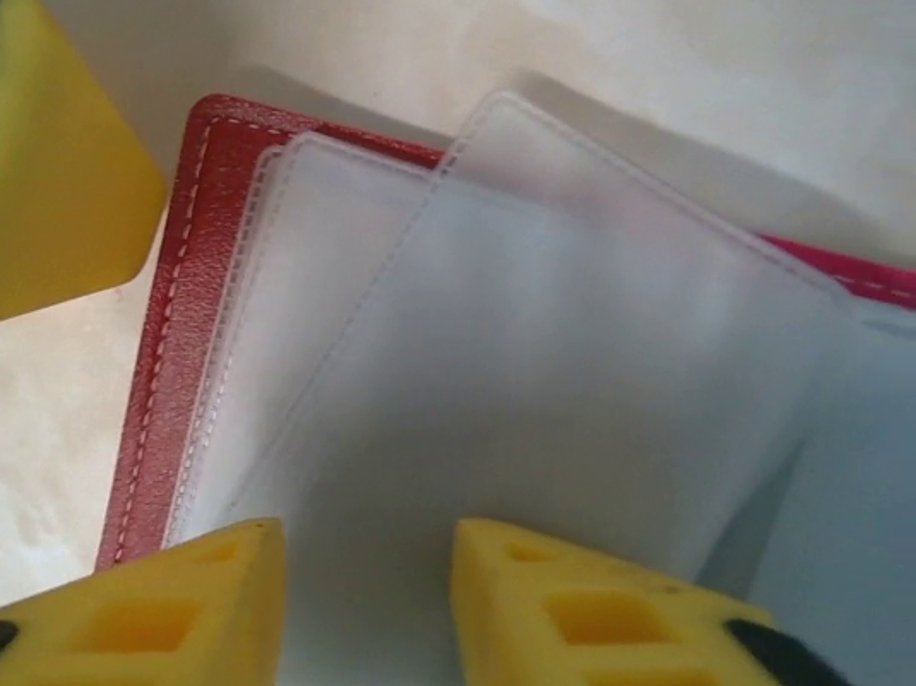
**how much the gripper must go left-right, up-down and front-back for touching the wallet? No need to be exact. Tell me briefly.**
It's 1 centimeter left, 2 centimeters up and 2 centimeters forward.

